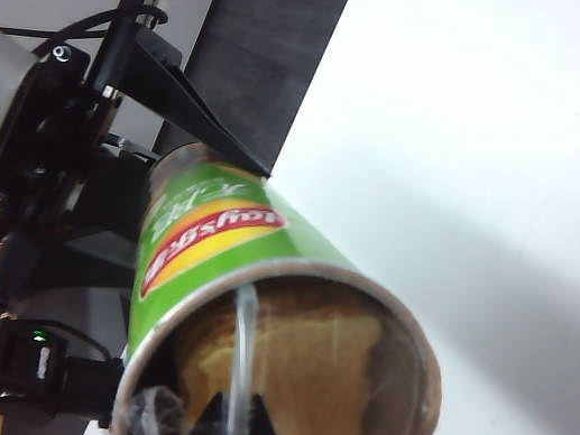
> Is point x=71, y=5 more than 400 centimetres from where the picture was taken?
No.
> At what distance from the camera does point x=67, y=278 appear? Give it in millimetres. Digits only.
229
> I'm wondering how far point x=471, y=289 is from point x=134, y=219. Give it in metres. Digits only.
0.211
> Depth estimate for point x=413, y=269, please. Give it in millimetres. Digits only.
372
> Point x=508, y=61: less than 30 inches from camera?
Yes.
